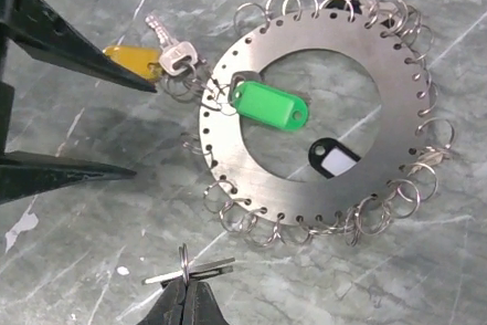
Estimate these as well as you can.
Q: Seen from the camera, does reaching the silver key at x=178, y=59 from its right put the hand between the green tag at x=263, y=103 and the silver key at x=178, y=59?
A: yes
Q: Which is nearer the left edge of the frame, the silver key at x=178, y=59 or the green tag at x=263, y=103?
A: the silver key
